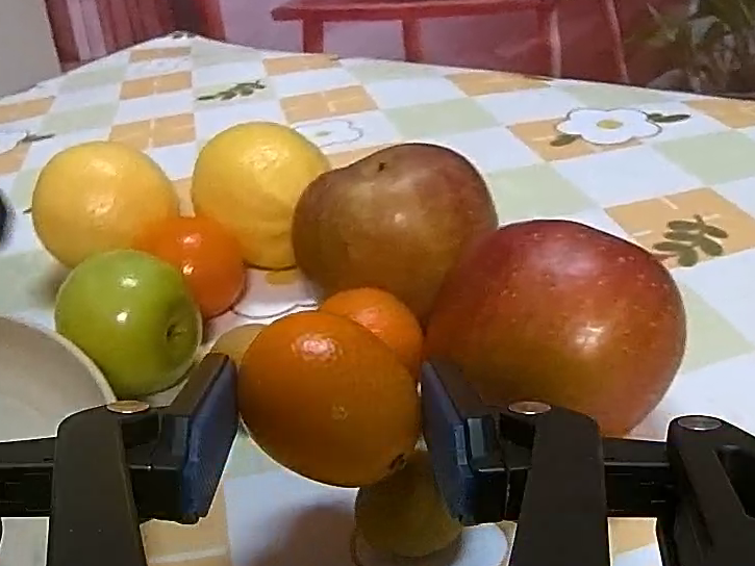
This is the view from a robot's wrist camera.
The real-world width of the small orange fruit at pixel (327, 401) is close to 3.5 cm.
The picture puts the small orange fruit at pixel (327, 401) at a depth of 13.2 cm.
